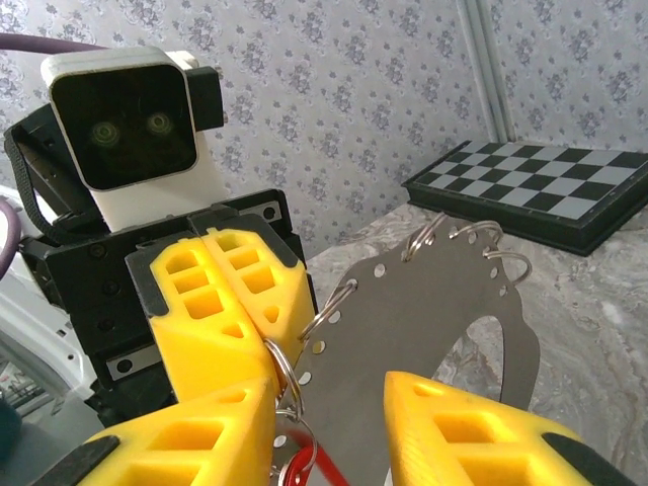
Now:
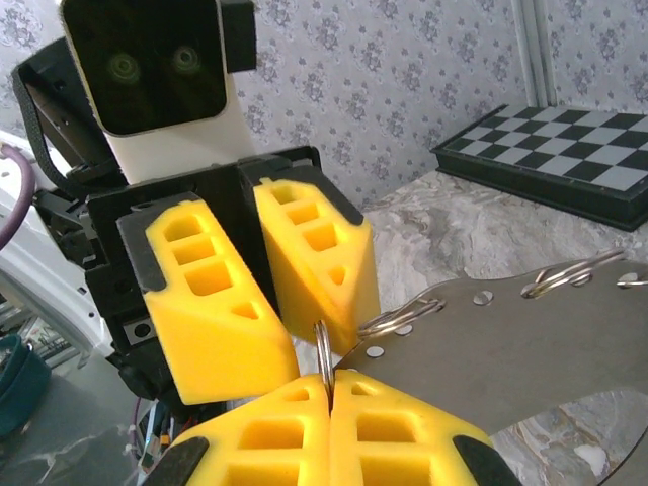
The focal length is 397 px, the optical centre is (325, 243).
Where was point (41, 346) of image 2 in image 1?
[11, 394]
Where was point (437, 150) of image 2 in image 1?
[408, 184]
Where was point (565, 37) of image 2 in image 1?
[518, 80]
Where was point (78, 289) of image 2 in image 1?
[57, 331]
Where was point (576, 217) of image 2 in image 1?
[537, 244]
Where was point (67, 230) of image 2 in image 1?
[52, 275]
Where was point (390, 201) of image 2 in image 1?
[365, 234]
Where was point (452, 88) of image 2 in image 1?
[418, 126]
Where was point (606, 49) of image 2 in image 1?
[554, 91]
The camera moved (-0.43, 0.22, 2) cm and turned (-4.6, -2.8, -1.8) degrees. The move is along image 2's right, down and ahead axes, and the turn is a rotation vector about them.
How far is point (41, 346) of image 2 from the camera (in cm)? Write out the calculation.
Same point in image 1: (11, 394)
Lens distortion: small
Without the rotation = (11, 394) rotated by (4.6, 2.8, 1.8) degrees = (45, 345)
Disparity in x = 45 - 41 = 4 px, too small to triangulate
Estimated depth: about 80.3 cm
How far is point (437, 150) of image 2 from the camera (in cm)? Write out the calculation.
Same point in image 1: (408, 184)
Lens distortion: small
Without the rotation = (408, 184) rotated by (4.6, 2.8, 1.8) degrees = (432, 153)
Disparity in x = 432 - 437 = -5 px, too small to triangulate
Estimated depth: about 71.1 cm
